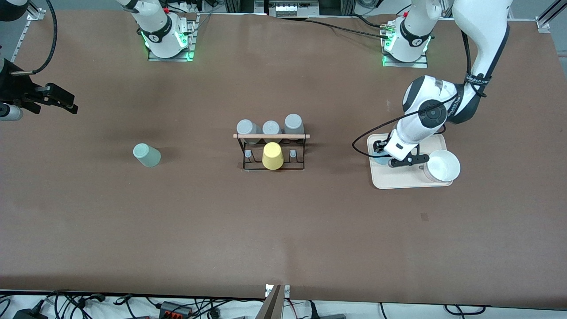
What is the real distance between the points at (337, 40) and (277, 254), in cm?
95.1
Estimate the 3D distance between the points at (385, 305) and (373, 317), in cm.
5.5
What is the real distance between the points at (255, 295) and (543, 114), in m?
1.341
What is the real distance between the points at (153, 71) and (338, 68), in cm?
80.1
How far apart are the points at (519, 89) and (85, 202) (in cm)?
179.6
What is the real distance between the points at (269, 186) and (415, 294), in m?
0.615
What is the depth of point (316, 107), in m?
1.194
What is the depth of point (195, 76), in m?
1.240
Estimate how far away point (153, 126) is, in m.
1.166
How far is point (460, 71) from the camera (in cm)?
124.9
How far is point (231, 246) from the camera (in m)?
1.015
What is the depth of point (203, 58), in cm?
127.0
